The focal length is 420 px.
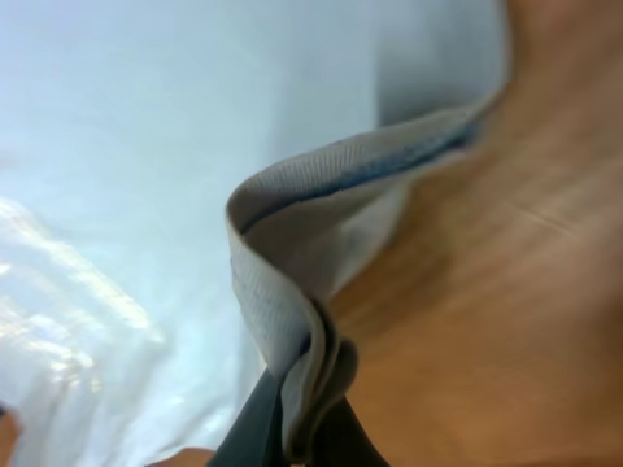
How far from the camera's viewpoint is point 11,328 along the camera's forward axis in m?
0.39

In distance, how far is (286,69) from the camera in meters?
0.13

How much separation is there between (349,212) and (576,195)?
0.07 meters

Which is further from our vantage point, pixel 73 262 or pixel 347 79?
pixel 73 262

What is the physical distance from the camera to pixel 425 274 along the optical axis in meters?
0.16

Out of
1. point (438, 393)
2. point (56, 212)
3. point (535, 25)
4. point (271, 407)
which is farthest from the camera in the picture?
point (56, 212)

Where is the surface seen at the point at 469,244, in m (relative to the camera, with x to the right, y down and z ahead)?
(0.053, 0.004, 0.144)

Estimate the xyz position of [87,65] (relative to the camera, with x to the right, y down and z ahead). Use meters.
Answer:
(-0.084, -0.063, 0.154)

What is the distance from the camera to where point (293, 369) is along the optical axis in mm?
83

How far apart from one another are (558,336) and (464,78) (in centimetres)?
10.2

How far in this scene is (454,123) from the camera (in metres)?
0.12

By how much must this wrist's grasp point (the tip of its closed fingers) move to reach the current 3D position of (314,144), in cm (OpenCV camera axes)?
(0.5, -6.4, 4.6)

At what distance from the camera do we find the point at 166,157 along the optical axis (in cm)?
16.9

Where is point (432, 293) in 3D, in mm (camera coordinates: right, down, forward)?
(47, 23, 164)

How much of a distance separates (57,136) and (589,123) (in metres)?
0.20

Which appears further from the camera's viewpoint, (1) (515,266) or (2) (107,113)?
(2) (107,113)

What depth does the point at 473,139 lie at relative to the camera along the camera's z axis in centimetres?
12.1

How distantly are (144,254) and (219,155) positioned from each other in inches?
3.66

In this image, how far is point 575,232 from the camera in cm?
12.8

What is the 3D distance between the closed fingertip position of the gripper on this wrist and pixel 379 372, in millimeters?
126

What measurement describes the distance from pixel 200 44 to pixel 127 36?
0.03 metres

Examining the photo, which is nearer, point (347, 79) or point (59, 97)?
point (347, 79)

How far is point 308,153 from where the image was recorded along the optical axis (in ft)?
0.44

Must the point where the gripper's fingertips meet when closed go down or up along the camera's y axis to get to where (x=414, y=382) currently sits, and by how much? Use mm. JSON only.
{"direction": "down", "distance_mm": 37}

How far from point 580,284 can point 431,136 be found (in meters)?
0.07

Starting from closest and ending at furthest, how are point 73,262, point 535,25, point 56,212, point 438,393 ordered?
point 535,25 < point 438,393 < point 56,212 < point 73,262

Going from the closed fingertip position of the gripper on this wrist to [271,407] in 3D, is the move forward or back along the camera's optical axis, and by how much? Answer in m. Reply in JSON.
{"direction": "back", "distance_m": 0.025}
